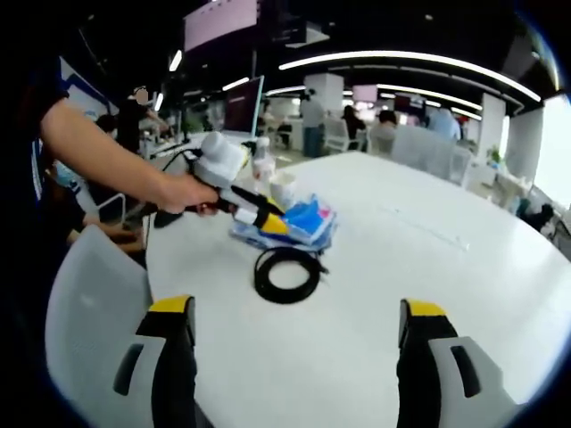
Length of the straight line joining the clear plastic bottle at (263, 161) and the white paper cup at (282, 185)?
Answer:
9.4 centimeters.
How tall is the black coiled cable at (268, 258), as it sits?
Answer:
1.6 centimeters.
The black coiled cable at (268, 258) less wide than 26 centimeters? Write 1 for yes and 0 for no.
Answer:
1
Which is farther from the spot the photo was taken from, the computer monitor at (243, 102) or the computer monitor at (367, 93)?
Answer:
The computer monitor at (367, 93).
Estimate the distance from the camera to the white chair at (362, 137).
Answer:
283.9 centimeters.
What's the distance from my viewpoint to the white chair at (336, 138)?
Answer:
289.0 centimeters.
